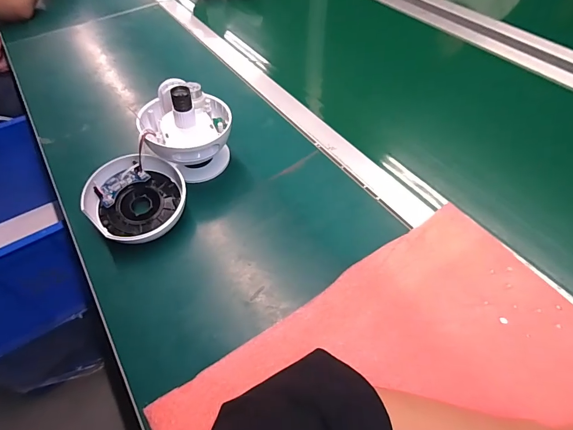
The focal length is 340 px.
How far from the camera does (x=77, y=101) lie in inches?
25.63

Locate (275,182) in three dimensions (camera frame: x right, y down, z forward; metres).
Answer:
(-0.016, -0.046, 0.486)

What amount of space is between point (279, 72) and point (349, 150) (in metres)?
0.895

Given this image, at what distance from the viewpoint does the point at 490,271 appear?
0.371m

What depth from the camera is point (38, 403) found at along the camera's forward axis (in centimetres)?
90.9

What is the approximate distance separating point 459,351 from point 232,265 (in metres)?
0.249

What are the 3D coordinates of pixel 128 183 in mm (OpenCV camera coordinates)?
(-202, -40, 440)

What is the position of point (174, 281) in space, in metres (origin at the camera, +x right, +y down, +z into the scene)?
(-0.125, 0.074, 0.383)

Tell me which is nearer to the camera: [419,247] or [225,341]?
[225,341]

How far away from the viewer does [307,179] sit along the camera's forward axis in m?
0.486

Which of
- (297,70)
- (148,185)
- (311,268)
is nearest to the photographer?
(311,268)

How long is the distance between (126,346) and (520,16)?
189.3 cm

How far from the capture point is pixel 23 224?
1.018m

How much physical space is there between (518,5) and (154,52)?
1579 mm

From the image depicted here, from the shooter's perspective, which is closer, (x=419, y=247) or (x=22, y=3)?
(x=419, y=247)

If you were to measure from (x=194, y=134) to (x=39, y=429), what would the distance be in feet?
3.152

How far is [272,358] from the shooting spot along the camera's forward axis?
32.5 cm

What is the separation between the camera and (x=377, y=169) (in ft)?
1.597

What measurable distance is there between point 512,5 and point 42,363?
7.140ft

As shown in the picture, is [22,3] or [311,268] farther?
[22,3]

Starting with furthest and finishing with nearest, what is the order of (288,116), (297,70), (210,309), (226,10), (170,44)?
(297,70)
(226,10)
(170,44)
(288,116)
(210,309)

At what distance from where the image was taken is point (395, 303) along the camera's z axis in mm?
355

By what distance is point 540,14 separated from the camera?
137.6 centimetres
